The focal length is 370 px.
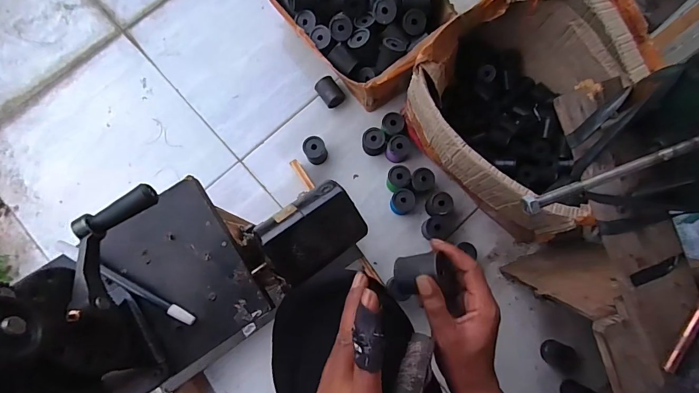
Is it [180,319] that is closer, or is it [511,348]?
[180,319]

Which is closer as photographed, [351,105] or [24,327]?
[24,327]

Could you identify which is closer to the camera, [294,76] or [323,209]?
[323,209]

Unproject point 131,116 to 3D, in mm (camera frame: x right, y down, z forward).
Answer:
(-455, -168, 792)

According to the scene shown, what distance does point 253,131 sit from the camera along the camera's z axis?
0.778 metres

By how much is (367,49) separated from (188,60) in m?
0.402

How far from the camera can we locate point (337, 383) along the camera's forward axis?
0.307 metres

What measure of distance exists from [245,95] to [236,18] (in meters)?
0.184

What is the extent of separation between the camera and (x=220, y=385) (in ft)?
2.263

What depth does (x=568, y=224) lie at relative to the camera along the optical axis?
0.519 meters

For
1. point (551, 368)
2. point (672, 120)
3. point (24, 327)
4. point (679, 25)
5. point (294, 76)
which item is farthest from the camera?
point (679, 25)

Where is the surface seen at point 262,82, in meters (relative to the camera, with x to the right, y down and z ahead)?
(-0.183, -0.243, 0.796)

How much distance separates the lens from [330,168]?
29.81 inches

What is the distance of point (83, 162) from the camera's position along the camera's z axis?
0.774m

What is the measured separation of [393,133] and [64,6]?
30.95 inches

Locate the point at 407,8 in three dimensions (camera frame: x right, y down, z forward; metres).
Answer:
(0.108, -0.345, 0.675)

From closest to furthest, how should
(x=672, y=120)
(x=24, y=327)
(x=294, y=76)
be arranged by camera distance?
(x=24, y=327), (x=672, y=120), (x=294, y=76)

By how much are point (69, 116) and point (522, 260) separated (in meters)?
0.964

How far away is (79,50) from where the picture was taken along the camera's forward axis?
82.3 cm

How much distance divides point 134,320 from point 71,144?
0.634 m

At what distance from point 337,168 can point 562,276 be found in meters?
0.445

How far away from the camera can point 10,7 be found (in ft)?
2.758

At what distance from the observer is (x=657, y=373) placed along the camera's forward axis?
370mm
